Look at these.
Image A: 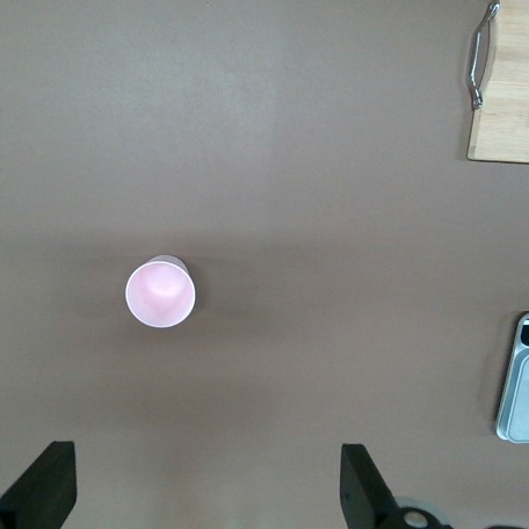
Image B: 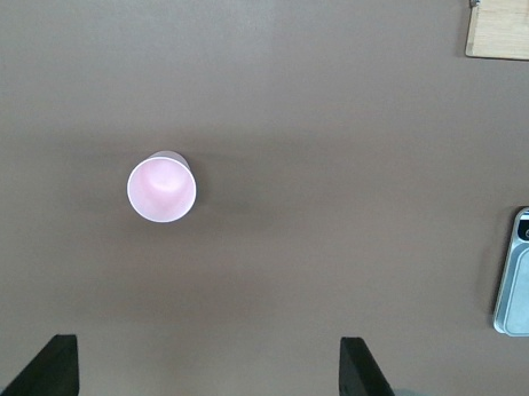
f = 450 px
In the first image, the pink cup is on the left.
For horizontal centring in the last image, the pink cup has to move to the right.
